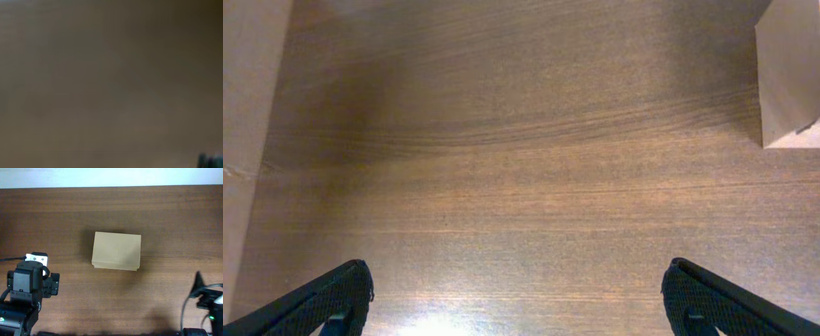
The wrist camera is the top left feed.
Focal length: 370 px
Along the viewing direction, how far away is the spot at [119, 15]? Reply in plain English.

From the lens, the spot at [119, 15] is about 65.6 cm away.

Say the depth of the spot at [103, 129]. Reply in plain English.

The spot at [103, 129] is at a depth of 48.5 cm.

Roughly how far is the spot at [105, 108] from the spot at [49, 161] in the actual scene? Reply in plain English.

The 3D distance between the spot at [105, 108] and the spot at [49, 161] comes to 10.9 cm.

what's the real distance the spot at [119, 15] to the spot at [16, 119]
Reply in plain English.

In the real scene, the spot at [119, 15] and the spot at [16, 119] are separated by 27.8 cm, point to point.

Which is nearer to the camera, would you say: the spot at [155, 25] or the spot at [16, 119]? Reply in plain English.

Of the spot at [155, 25] and the spot at [16, 119], the camera is closer to the spot at [16, 119].

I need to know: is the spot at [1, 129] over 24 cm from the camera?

Yes

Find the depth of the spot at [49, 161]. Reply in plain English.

In camera coordinates, the spot at [49, 161] has a depth of 44.5 cm.

